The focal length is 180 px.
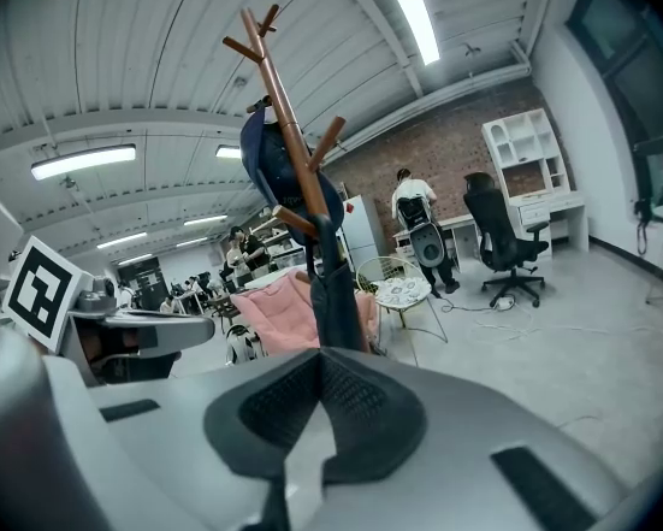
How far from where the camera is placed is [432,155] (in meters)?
2.341

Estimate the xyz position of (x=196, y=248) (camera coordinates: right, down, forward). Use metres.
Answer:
(-3.681, -0.439, 4.219)

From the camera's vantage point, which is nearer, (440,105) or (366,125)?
(440,105)

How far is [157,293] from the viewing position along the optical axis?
3610mm

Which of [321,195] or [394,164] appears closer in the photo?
[321,195]

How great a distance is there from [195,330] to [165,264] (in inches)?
216.53

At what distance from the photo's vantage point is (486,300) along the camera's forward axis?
140.3cm

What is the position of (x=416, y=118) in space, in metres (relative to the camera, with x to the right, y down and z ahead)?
(1.378, -2.287, 2.234)

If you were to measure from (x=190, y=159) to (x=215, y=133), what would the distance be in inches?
26.40

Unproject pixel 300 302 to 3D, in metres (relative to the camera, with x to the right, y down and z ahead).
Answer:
(-0.220, 0.265, 1.257)

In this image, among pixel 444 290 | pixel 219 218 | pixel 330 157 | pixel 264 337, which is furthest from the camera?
pixel 219 218

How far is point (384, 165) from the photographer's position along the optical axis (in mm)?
2790

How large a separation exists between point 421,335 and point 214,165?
3655mm

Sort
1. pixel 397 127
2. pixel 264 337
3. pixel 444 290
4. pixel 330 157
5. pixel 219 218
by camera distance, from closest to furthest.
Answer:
pixel 264 337 → pixel 444 290 → pixel 397 127 → pixel 330 157 → pixel 219 218

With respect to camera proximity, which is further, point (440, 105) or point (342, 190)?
point (342, 190)

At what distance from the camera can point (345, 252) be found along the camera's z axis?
304.1 centimetres

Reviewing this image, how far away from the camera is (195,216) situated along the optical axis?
12.449 feet

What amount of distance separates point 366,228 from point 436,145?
5.625 feet

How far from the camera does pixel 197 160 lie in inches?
82.90

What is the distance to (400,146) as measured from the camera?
2546mm

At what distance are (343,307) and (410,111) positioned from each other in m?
3.102

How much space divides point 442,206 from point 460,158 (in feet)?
2.571

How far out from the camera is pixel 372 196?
3.084 m
